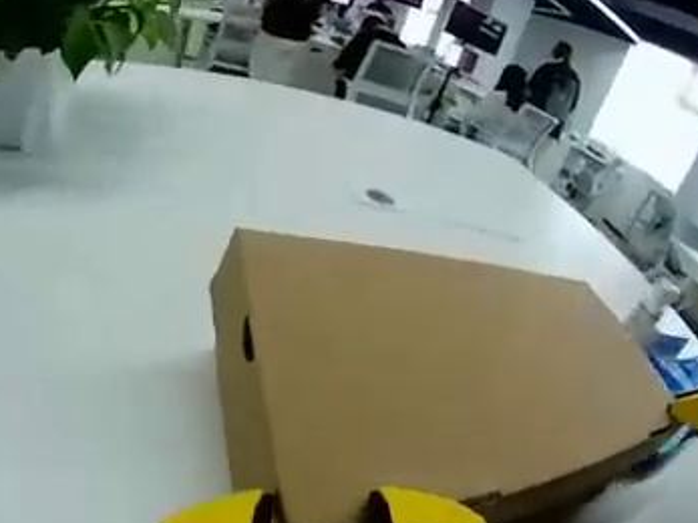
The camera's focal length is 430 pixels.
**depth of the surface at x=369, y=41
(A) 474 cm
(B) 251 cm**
(B) 251 cm

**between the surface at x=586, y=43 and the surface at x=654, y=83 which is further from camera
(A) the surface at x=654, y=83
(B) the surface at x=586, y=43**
(B) the surface at x=586, y=43

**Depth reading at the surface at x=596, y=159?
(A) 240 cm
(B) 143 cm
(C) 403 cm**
(C) 403 cm

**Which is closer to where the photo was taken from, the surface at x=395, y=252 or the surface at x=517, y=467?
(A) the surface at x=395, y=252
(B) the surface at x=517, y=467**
(B) the surface at x=517, y=467

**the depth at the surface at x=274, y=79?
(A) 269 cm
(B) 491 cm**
(A) 269 cm

